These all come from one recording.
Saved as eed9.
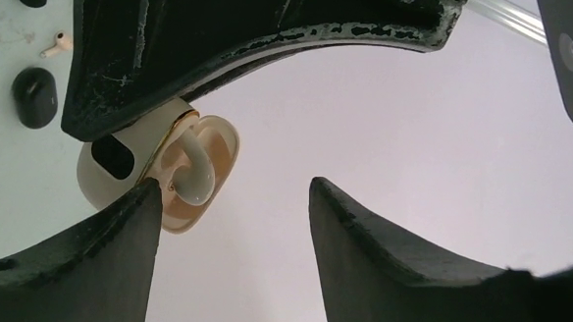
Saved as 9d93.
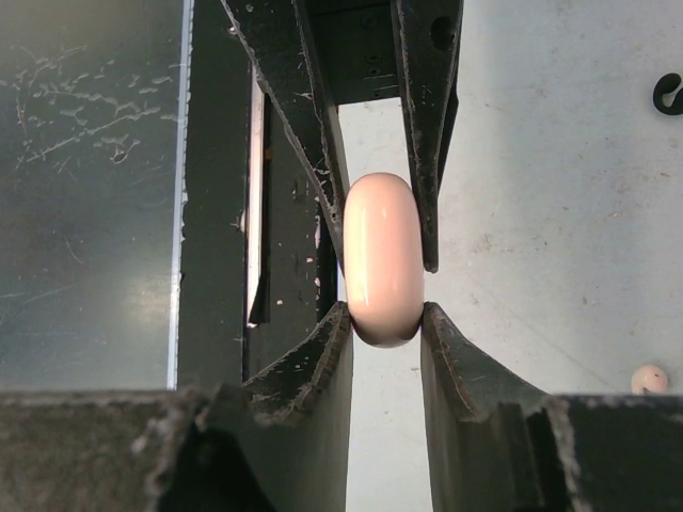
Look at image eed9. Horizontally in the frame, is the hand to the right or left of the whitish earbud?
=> Right
